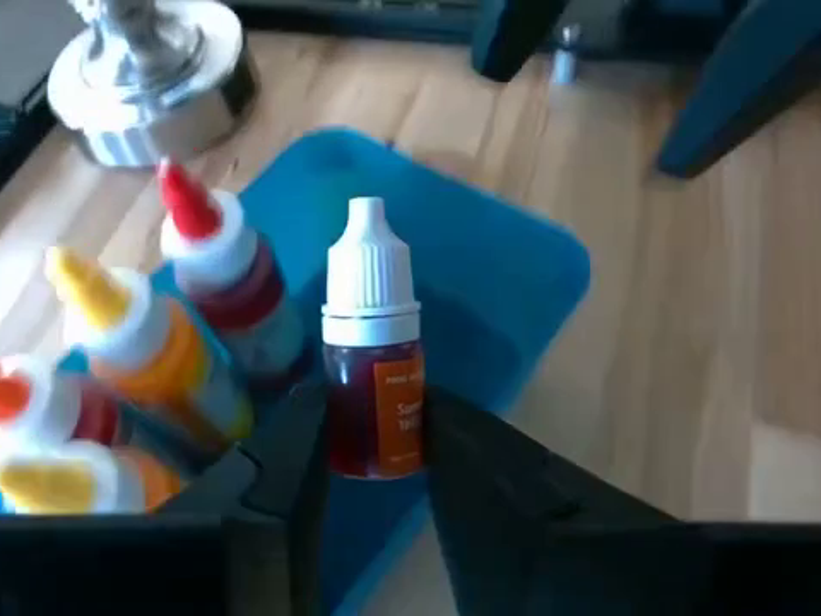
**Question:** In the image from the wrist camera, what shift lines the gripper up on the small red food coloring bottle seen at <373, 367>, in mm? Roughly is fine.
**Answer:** Approximately 3mm left and 14mm up.

